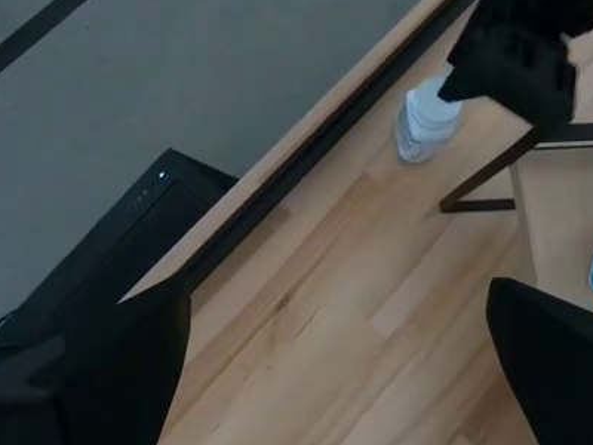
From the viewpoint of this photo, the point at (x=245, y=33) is 141.5 cm away.
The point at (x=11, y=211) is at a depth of 128.6 cm.
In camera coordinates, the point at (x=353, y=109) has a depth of 45.4 cm.
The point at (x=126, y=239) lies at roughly 78.2 cm from the camera.
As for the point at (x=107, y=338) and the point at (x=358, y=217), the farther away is the point at (x=358, y=217).
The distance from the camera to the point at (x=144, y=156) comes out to 132.5 cm.
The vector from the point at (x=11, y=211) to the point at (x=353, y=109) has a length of 116.7 cm.
